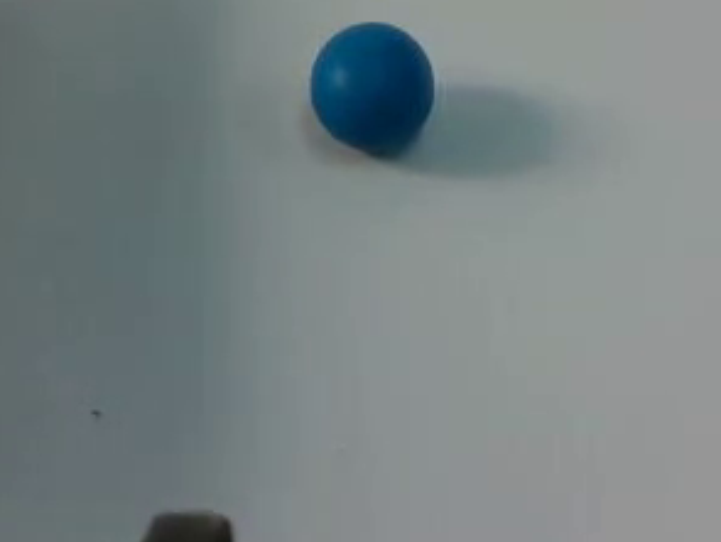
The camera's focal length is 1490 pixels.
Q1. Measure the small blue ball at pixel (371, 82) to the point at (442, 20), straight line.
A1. 8.5 centimeters

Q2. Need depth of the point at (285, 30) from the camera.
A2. 55.8 centimeters

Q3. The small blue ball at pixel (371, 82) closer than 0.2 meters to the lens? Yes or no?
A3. No

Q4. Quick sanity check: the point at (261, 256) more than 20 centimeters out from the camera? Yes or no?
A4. Yes

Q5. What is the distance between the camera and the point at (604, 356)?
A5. 46.7 centimeters

